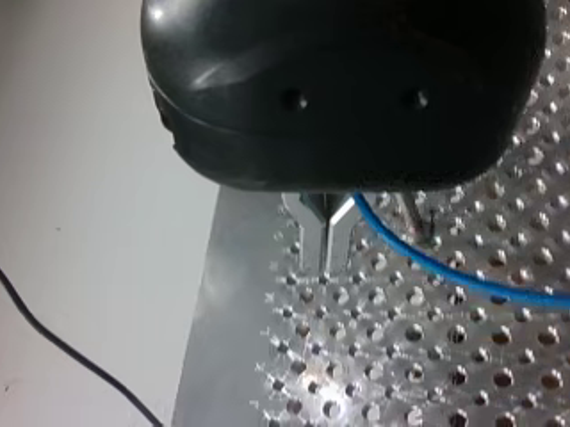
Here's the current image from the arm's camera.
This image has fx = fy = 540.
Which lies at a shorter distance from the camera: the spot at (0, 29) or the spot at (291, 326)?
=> spot at (291, 326)
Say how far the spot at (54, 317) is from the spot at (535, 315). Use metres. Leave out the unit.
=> 1.25
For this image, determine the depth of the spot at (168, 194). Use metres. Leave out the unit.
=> 1.35
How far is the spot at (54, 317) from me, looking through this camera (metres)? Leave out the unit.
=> 1.29
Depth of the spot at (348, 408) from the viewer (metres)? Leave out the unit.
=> 0.27
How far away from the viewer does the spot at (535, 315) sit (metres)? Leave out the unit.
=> 0.26
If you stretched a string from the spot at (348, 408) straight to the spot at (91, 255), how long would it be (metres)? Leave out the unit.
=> 1.20
